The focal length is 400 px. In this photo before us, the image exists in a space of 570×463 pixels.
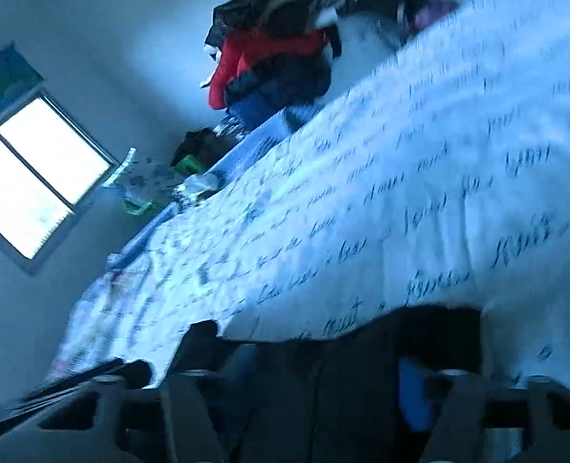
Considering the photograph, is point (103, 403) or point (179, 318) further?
point (179, 318)

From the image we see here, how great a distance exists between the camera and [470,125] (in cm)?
29.8

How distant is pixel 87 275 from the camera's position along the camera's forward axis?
257.3cm

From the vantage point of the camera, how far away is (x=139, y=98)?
3.23 meters

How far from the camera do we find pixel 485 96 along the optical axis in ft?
1.02

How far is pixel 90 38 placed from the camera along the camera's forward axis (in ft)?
9.53

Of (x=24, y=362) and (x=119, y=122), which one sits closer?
(x=24, y=362)

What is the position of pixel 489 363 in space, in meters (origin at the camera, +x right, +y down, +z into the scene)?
(0.086, 0.055, 0.149)

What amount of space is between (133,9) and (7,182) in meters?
1.58

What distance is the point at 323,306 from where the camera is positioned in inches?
11.20

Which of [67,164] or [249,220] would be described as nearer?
[249,220]

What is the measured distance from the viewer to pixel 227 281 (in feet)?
1.62

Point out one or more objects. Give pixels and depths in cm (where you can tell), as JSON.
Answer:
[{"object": "bright window", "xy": [26, 178]}, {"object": "bed", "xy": [492, 140], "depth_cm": 25.8}, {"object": "pants", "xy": [356, 373]}]

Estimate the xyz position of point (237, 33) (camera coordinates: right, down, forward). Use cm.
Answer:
(-27.1, -105.2, 195.8)

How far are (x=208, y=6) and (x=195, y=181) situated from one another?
1.81 meters

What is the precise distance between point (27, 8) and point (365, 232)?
157.90 inches

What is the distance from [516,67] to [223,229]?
0.54 m

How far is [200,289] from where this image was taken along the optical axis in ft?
1.84
